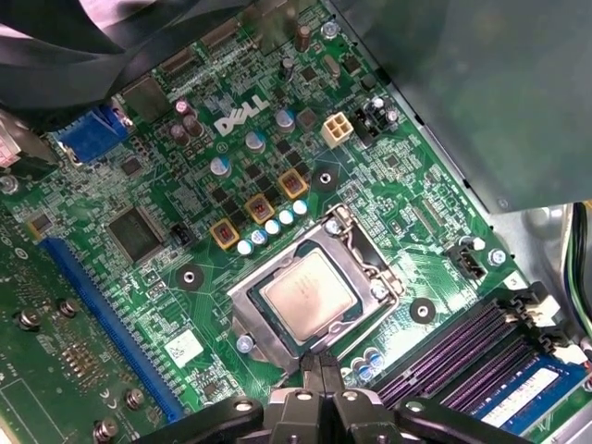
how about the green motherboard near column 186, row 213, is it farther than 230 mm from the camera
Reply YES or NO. NO
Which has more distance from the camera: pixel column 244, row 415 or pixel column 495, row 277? Pixel column 495, row 277
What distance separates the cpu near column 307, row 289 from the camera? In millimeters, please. 159 mm
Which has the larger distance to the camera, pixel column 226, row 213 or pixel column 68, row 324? Pixel column 226, row 213
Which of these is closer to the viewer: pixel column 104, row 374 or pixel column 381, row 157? Pixel column 104, row 374
